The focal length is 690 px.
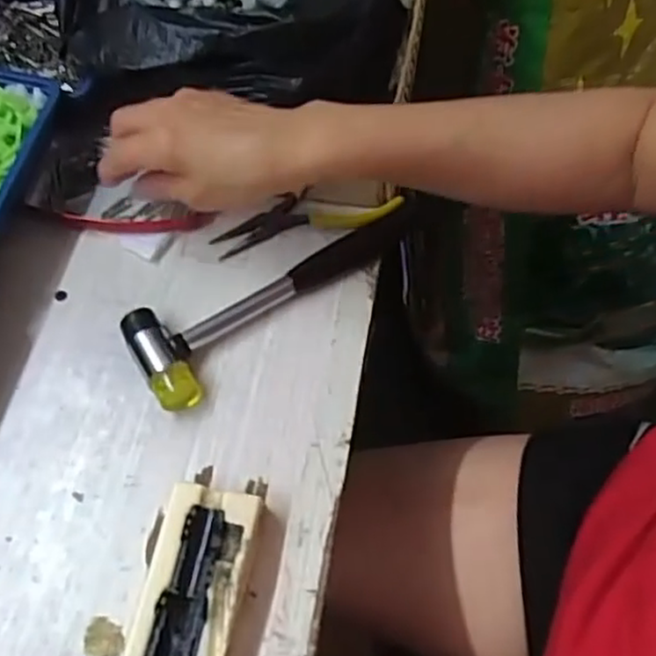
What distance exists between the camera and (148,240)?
44.8 centimetres

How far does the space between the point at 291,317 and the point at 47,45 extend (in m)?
0.294

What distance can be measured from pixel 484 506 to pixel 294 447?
0.560 feet

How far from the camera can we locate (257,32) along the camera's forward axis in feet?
1.344

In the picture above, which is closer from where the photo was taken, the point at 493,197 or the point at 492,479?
the point at 493,197

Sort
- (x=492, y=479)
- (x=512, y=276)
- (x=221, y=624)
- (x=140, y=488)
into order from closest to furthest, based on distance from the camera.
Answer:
(x=221, y=624) < (x=140, y=488) < (x=492, y=479) < (x=512, y=276)

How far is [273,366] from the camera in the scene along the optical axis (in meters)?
0.411

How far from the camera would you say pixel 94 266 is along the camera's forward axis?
17.33 inches

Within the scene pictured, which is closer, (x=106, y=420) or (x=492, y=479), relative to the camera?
(x=106, y=420)

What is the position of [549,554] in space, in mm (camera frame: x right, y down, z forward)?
(308, 313, 1040)

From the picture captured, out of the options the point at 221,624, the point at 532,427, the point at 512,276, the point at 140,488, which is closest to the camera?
the point at 221,624

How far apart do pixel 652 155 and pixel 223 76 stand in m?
0.263

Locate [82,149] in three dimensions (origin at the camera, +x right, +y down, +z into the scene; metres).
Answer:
(-0.178, -0.129, 0.477)

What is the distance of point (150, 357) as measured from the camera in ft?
1.279

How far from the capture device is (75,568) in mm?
361

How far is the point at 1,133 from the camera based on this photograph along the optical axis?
0.422m

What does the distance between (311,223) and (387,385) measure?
1.902 feet

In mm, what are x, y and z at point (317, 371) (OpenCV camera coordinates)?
(-8, 23, 409)

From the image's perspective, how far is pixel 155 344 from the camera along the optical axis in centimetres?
39.5

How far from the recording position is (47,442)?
0.390 m

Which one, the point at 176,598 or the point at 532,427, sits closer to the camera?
the point at 176,598

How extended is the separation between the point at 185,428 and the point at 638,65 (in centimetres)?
47.2

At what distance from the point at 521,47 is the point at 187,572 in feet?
1.536
